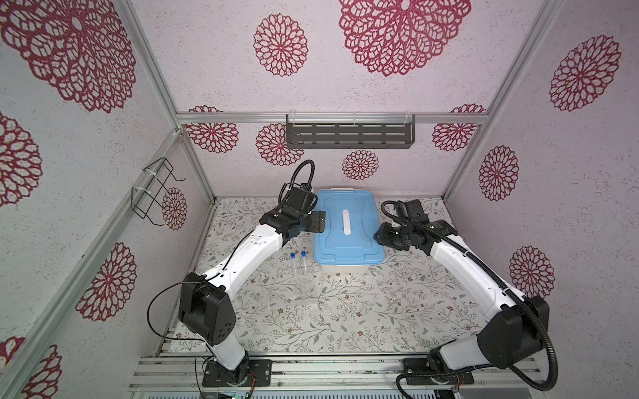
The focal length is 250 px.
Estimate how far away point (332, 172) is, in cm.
118.3
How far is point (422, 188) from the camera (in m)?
1.26
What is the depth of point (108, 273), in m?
0.67
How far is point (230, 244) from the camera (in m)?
1.07
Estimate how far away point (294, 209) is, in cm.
63.4
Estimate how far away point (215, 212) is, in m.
1.21
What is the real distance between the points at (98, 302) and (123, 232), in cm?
18.5
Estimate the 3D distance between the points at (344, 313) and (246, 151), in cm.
78.0
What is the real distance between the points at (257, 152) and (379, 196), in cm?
63.8
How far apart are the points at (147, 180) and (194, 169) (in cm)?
35.7
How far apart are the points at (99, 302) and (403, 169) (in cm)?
118.9
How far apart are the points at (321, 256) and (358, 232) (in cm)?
16.2
